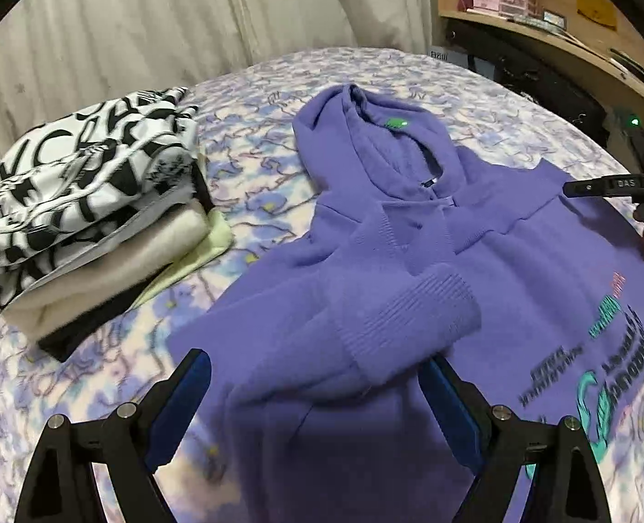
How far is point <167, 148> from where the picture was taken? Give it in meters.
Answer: approx. 0.179 m
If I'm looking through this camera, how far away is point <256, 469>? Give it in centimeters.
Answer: approx. 11.9 cm
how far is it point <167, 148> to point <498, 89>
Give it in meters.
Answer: approx. 0.843 m
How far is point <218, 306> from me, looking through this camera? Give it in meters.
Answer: approx. 0.200 m
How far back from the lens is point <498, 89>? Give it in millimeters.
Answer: approx. 575 mm
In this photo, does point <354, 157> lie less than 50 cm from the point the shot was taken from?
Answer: yes
